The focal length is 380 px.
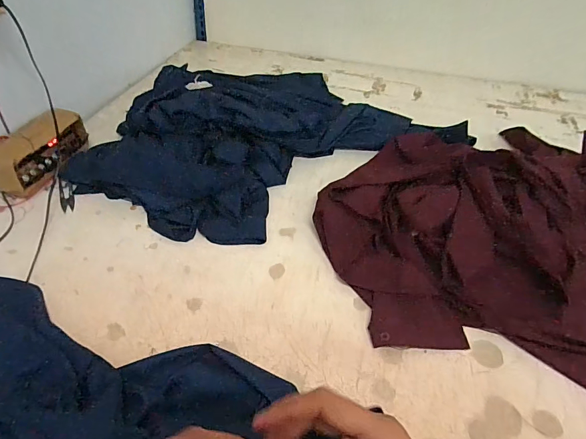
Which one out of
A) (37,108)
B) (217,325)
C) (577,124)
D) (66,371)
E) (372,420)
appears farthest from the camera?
(577,124)

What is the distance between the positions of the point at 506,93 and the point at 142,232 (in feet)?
3.265

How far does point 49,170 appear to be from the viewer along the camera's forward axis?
25.56 inches

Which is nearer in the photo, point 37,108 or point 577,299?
point 577,299

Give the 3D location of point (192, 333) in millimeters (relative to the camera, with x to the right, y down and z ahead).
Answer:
(-131, 148, 479)

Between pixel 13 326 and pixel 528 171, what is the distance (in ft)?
2.512

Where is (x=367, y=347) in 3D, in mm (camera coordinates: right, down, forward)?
(93, 163, 492)

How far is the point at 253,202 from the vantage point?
637mm

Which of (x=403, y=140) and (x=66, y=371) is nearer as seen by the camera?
(x=66, y=371)

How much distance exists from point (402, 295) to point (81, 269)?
0.462m

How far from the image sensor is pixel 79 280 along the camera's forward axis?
518mm

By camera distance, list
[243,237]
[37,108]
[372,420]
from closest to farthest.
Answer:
1. [372,420]
2. [243,237]
3. [37,108]

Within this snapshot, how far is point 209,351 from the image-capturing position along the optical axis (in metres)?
0.440

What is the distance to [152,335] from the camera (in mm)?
473

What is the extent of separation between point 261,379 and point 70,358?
0.217m

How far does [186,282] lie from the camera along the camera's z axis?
1.753ft

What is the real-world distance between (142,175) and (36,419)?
402 millimetres

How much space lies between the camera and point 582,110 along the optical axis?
3.252 ft

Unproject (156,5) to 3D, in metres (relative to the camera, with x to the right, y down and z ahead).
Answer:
(-0.375, -0.587, 0.994)

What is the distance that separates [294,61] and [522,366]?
95.4 cm

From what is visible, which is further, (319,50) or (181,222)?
(319,50)

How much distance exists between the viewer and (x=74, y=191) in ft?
2.094

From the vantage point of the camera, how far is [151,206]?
62.2cm
